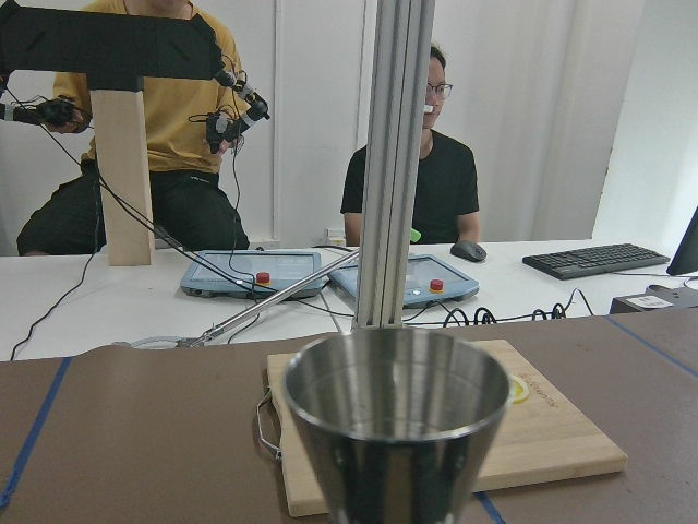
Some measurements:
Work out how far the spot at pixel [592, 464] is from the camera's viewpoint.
approx. 19.0 in
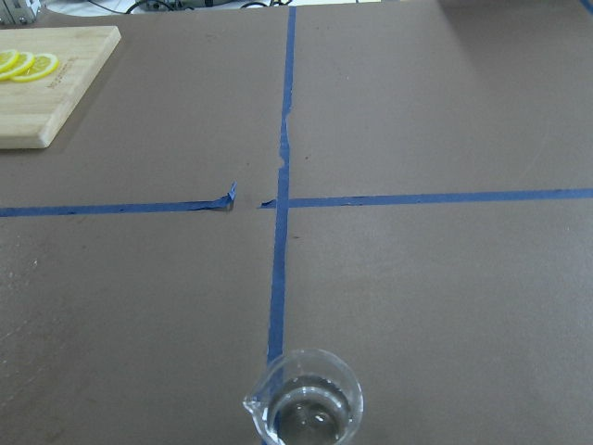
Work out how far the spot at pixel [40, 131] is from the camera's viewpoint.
approx. 16.5 in
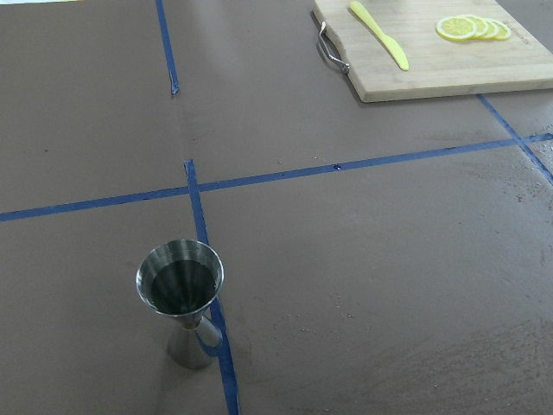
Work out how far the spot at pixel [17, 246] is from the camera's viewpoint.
approx. 14.0 in
